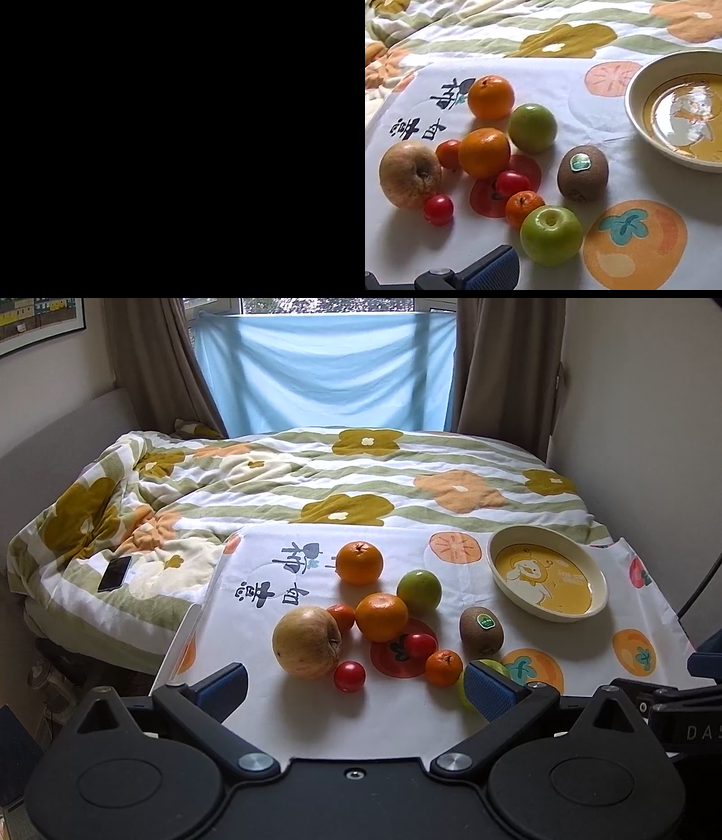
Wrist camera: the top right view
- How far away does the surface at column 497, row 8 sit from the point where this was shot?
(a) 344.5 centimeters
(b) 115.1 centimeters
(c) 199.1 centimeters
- b
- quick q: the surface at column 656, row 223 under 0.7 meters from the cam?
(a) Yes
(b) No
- a
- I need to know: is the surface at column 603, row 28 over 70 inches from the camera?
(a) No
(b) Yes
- a
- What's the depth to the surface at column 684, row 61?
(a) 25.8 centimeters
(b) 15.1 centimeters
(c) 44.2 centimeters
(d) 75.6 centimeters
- c
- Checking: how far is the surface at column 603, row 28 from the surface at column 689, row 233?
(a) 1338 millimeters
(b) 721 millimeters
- b
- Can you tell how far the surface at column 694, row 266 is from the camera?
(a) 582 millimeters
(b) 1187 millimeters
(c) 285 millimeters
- c
